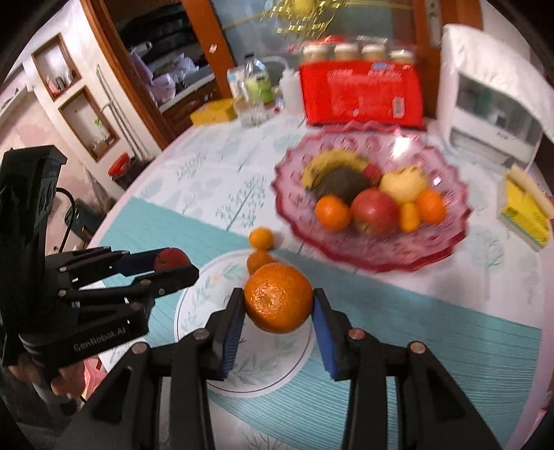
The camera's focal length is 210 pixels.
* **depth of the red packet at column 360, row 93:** 14 in
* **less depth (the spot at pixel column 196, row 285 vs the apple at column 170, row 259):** the apple at column 170, row 259
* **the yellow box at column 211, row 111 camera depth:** 23 in
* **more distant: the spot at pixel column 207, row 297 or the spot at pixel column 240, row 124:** the spot at pixel column 240, row 124
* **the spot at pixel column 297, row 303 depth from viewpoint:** 4 in
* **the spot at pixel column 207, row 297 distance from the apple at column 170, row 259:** 6 in
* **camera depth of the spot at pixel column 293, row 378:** 8 in
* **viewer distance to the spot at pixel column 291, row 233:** 12 in
